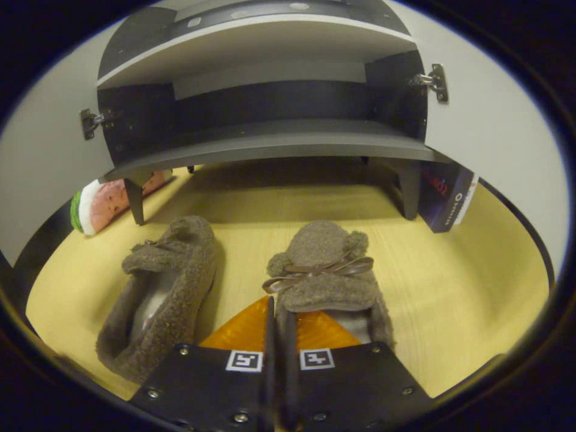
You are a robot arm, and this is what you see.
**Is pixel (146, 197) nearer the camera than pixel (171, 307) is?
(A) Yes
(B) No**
B

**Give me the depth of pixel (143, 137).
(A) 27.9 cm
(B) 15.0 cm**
A

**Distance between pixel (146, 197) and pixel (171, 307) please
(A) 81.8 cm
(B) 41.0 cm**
B

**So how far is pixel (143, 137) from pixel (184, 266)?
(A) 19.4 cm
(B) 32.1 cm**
B

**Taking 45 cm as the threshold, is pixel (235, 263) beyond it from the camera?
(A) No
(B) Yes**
A

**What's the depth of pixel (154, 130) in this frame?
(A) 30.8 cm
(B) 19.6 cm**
A

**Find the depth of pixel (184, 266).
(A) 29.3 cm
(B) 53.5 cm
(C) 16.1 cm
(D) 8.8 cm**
C

